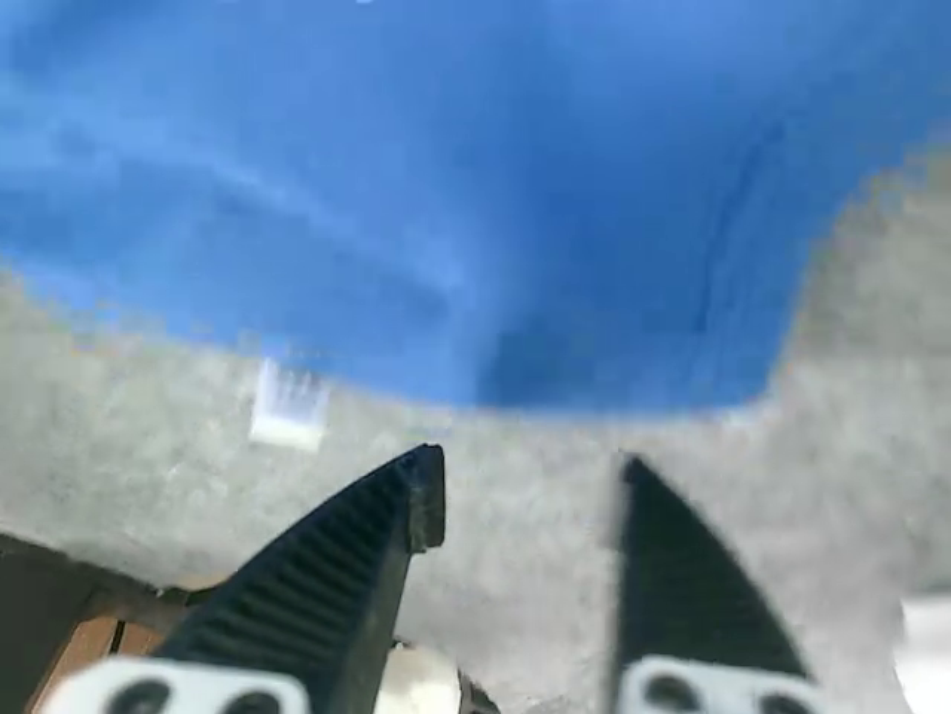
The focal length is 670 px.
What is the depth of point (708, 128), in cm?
10.6
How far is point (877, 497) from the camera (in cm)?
15.9
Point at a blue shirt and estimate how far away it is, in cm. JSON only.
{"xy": [446, 192], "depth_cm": 11.9}
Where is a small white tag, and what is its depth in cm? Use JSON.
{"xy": [290, 402], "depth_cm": 16.6}
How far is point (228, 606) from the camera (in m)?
0.088
